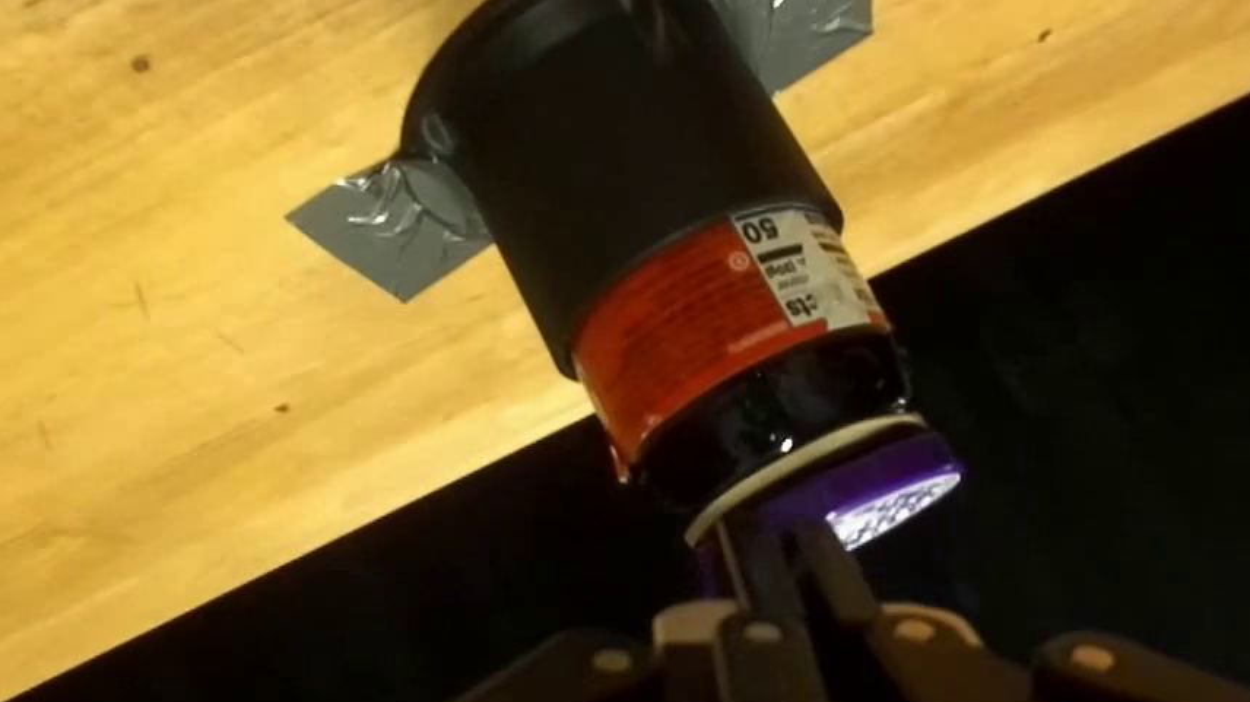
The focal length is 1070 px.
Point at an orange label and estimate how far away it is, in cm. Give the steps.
Pixel: (754, 283)
Edges: (587, 388), (843, 251)
Apparent span = sqrt((843 - 587)^2 + (388 - 251)^2) = 290 px
True span: about 6.8 cm
Depth = focal length * true span / apparent span = 1070 * 6.8 / 290 = 25.1 cm
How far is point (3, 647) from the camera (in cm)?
47.5
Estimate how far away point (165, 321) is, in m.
0.30
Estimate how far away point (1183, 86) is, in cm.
48.8
